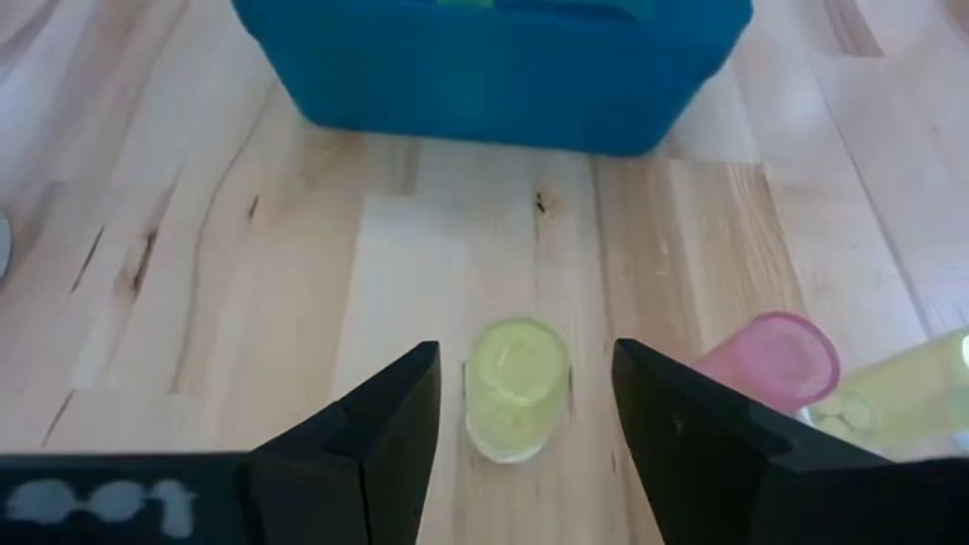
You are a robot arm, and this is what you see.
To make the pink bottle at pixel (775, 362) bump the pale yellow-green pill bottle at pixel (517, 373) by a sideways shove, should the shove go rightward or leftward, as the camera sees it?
leftward
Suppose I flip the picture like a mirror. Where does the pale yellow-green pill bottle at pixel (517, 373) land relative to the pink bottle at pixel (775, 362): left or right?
right
